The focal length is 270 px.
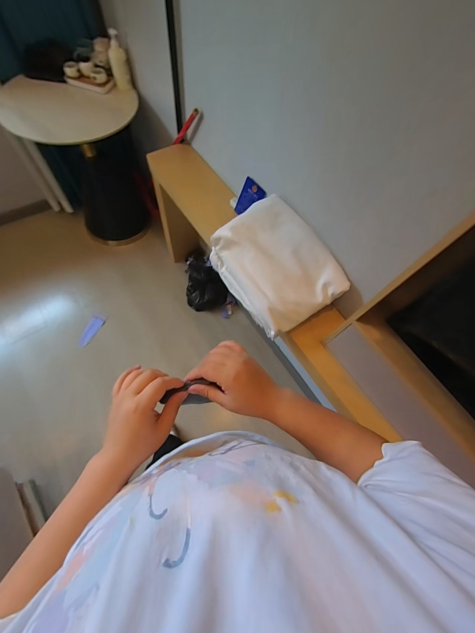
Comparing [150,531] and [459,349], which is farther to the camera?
[459,349]

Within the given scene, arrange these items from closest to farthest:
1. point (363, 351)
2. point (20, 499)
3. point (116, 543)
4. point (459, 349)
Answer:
point (116, 543)
point (459, 349)
point (363, 351)
point (20, 499)

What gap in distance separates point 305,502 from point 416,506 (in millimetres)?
109

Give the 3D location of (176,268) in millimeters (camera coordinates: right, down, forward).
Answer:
(-389, -306, 1709)

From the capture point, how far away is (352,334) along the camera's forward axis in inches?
28.85

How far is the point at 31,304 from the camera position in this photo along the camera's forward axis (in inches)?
64.62

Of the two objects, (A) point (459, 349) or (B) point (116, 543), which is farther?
(A) point (459, 349)

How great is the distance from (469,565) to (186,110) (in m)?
1.430

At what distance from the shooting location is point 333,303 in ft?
2.999

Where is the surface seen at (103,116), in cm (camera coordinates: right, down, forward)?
(-64.2, -95.7, 127.8)

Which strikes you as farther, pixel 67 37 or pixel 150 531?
pixel 67 37

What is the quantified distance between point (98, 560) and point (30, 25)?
199.8 cm

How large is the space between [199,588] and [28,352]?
172.9 centimetres

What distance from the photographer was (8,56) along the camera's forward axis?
4.002 feet

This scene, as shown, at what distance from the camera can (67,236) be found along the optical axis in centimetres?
187.3

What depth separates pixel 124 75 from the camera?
1.266 m

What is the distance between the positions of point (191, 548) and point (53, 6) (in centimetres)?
202.6

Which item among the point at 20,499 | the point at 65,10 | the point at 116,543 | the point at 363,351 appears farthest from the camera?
the point at 65,10

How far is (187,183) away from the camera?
4.224 ft

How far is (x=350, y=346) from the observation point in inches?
29.60

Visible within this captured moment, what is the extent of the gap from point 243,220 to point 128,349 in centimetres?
104.8

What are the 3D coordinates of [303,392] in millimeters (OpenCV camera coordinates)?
(374, 432, 1520)

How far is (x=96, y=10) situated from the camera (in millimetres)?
1255
